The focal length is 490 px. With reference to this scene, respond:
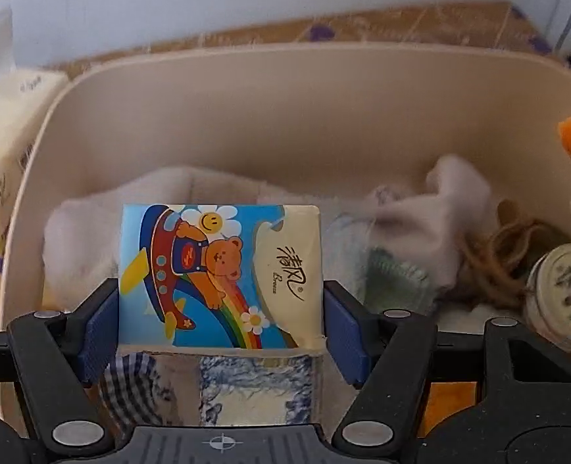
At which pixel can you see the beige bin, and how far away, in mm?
(291, 72), 261 mm

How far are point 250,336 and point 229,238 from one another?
0.088 ft

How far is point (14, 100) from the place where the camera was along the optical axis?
11.29 inches

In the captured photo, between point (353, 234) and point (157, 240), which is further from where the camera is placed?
point (353, 234)

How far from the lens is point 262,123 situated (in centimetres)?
28.3

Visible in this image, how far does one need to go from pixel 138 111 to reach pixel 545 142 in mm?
254

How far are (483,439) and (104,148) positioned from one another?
250 millimetres

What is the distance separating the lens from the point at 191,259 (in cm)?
12.9

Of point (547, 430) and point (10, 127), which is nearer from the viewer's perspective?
point (547, 430)

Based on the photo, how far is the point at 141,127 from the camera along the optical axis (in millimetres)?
266

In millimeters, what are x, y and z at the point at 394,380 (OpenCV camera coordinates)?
(19, 26, 80)

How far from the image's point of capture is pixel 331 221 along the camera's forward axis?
0.224 m

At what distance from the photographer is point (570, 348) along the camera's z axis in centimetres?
20.8

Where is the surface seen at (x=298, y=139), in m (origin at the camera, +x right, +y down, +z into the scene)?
(0.008, -0.056, 0.296)

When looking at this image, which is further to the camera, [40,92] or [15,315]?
[40,92]

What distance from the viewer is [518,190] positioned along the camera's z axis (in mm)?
305

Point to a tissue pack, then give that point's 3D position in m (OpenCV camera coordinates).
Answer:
(219, 274), at (-0.017, 0.011, 0.128)

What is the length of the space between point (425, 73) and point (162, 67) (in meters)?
0.151

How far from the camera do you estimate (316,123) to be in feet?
0.949
